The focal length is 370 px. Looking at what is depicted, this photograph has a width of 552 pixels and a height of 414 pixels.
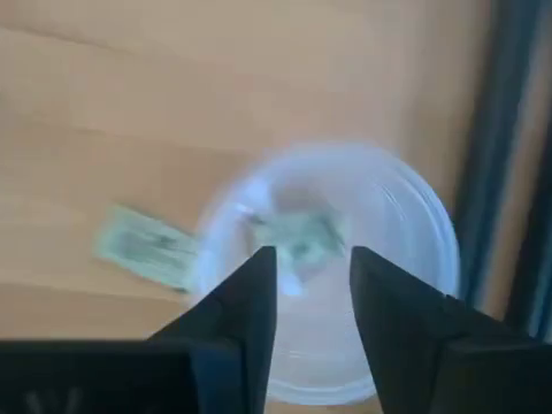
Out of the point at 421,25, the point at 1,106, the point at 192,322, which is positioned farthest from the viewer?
the point at 421,25

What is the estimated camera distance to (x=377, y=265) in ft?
0.29

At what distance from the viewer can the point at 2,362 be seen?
0.116 feet

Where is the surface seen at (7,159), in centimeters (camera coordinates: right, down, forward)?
(-15.4, -2.7, 21.0)

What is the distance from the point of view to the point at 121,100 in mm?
215

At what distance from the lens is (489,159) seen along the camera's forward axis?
0.24 m

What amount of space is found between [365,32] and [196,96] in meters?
0.11

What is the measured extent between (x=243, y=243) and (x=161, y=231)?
5.0cm

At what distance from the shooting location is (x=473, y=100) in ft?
0.79

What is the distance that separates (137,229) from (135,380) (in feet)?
0.66

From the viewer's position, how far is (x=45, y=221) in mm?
216

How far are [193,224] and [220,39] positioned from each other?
111mm

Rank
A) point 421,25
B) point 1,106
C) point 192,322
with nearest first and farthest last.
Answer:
point 192,322 < point 1,106 < point 421,25

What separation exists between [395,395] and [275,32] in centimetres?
20.6

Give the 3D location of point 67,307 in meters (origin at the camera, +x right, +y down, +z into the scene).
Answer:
(-0.126, 0.061, 0.223)

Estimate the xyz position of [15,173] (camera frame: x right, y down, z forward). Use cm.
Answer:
(-15.0, -2.0, 21.1)

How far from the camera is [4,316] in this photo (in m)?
0.22

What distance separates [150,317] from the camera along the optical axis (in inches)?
9.05

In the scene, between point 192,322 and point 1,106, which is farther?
point 1,106

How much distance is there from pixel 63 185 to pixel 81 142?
2.8 centimetres

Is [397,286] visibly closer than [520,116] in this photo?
Yes

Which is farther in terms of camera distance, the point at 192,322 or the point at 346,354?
the point at 346,354

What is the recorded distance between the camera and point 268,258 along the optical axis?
94 millimetres
